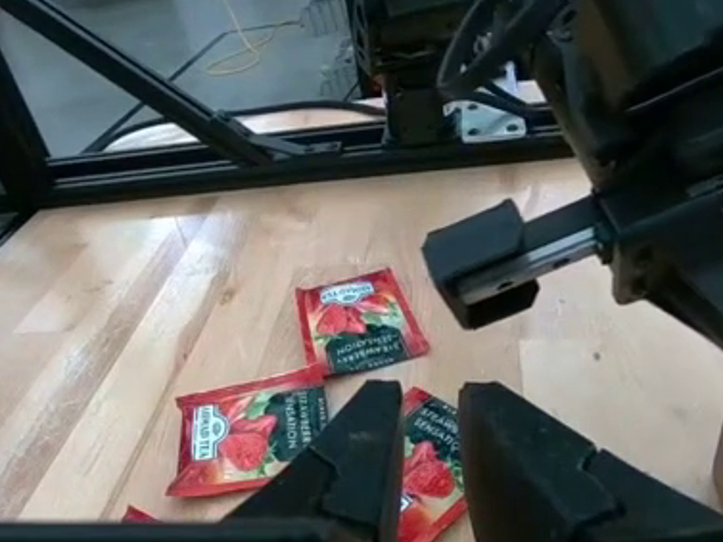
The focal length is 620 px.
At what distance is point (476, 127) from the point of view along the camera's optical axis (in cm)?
49.9

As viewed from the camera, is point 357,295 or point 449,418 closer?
point 449,418

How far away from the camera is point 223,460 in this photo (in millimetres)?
281

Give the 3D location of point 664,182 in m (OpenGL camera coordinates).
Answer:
(0.090, 0.026, -0.182)

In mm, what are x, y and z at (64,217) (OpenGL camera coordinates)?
(-264, 48, -553)

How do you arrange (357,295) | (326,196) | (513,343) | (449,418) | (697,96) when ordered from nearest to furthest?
(697,96) → (449,418) → (513,343) → (357,295) → (326,196)

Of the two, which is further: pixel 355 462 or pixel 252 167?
pixel 252 167

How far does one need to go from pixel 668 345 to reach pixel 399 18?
0.272 m

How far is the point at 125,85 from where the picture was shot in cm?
49.6

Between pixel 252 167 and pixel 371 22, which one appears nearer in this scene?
pixel 371 22

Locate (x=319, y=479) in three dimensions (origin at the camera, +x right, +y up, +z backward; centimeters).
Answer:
(-0.5, -2.2, -6.6)

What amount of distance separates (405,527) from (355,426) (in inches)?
6.96

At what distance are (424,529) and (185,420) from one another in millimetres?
131

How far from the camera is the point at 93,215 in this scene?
0.546 metres

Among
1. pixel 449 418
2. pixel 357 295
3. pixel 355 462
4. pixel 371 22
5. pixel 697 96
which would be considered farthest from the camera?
pixel 371 22

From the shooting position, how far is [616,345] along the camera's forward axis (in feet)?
1.006

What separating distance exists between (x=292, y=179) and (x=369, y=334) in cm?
22.3

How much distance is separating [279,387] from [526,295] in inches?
5.62

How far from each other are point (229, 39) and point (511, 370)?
3.792m

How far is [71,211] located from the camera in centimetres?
56.2

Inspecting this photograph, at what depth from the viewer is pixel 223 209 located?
512 mm

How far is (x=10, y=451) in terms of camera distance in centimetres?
32.1

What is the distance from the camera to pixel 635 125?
18.4cm
